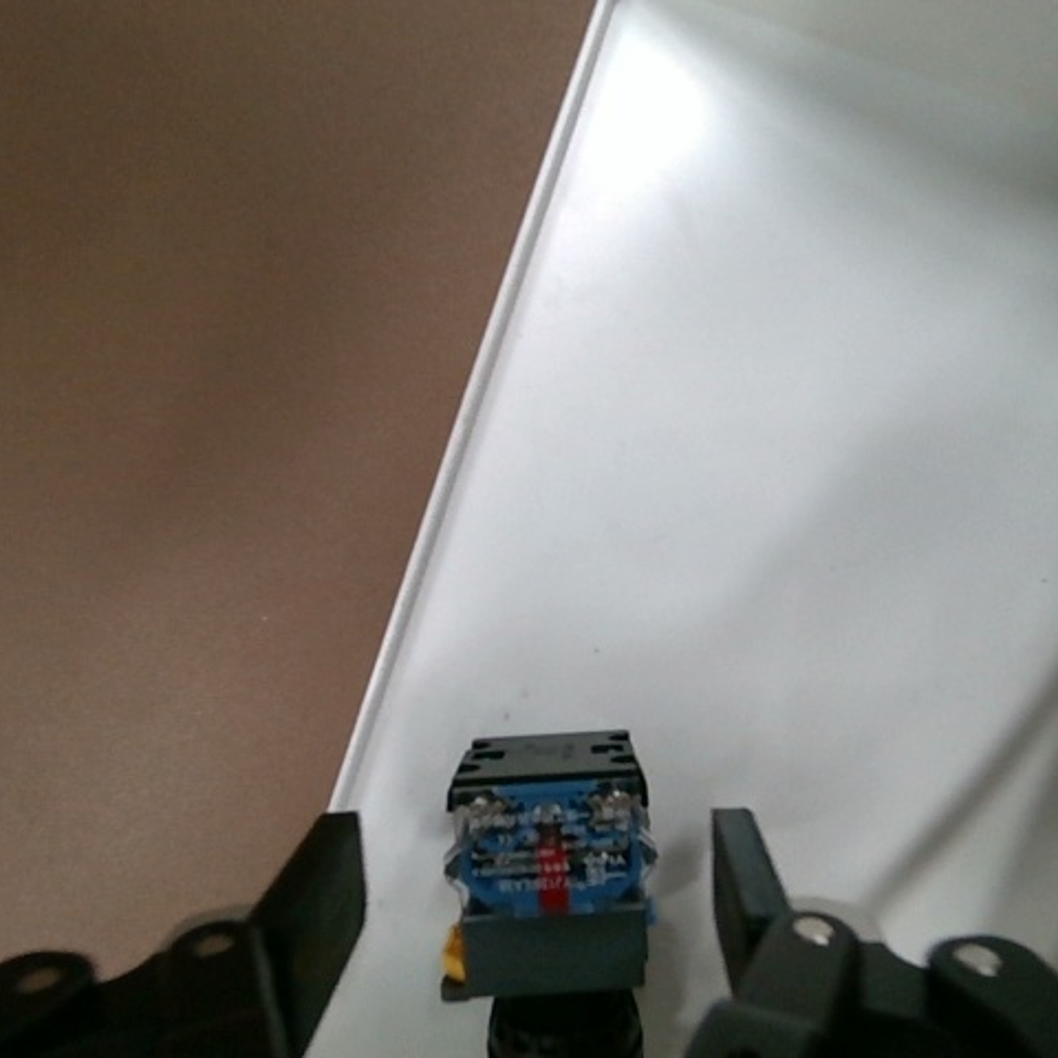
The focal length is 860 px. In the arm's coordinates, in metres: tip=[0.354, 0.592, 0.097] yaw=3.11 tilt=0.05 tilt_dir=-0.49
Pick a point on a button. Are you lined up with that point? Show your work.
Button: at (545, 873)
Spot straight below the gripper: (535, 842)
Error right in the picture ~ 0.004 m
Error up in the picture ~ 0.002 m
Picture right, in the arm's axes = (cos(yaw), sin(yaw)) = (cos(3.11), sin(3.11)) = (-1.000, 0.032)
Picture up, in the arm's axes = (-sin(yaw), cos(yaw)) = (-0.032, -1.000)
Move = error right * picture right + error up * picture up = 0.004 * (-1.000, 0.032) + 0.002 * (-0.032, -1.000) = (-0.004, -0.002) m
Target = tip + move = (0.354, 0.592) + (-0.004, -0.002) = (0.350, 0.590) m
Distance to move = sqrt((-0.004)**2 + (-0.002)**2) = 0.004 m
Lined up (within 0.02 m)? 0.004 < 0.02, so yes
